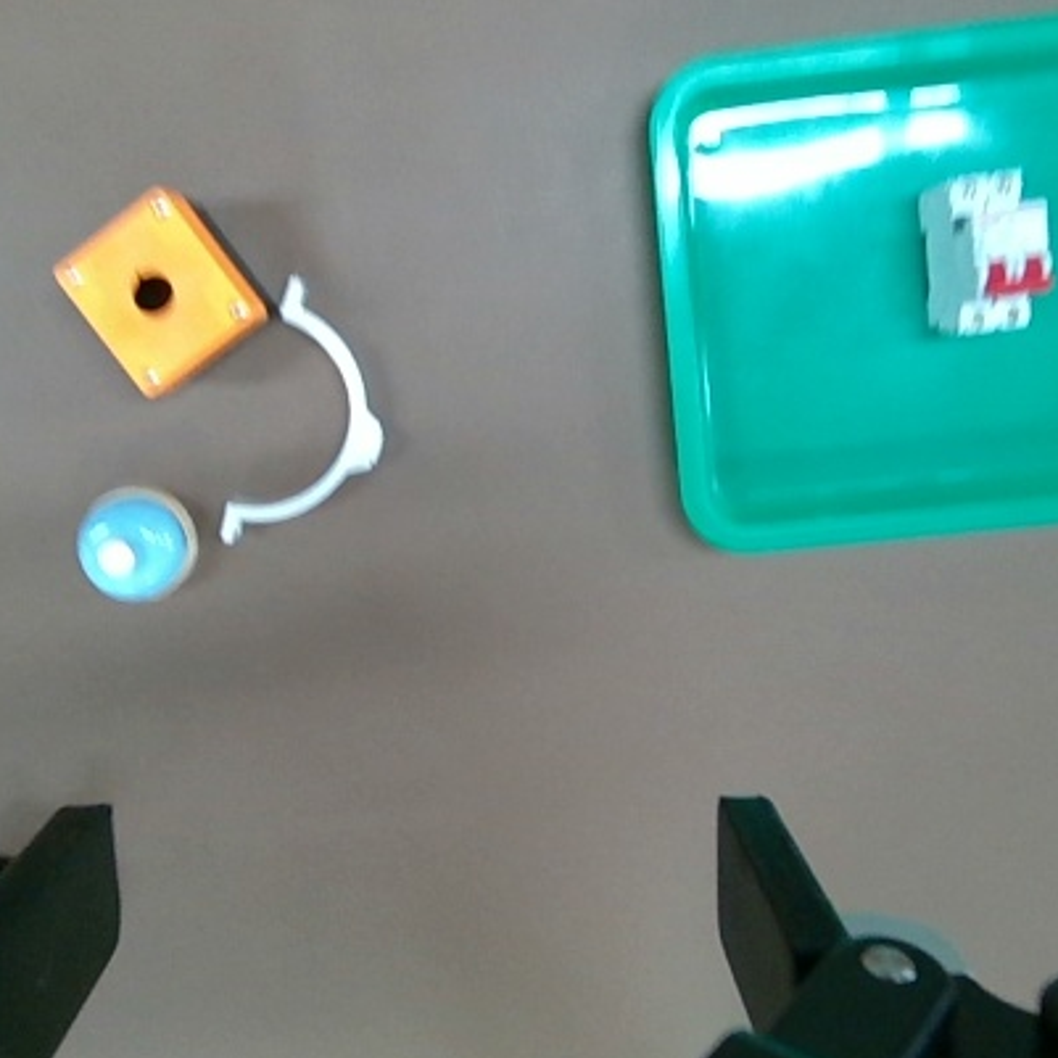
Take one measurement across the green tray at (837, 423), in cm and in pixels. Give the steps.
True span ~ 26.2 cm
Opposite edges: (970, 26), (1020, 522)
Span in the image = sqrt((1020 - 970)**2 + (522 - 26)**2) = 499 px
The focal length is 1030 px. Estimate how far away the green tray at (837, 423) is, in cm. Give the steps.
Distance from the camera = focal length * true span / span in the image = 1030 * 26.2 / 499 = 54.1 cm
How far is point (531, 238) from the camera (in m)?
0.565
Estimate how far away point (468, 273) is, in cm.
56.9
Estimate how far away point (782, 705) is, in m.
0.600
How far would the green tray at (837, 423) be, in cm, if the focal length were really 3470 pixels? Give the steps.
Distance from the camera = focal length * true span / span in the image = 3470 * 26.2 / 499 = 182.2 cm
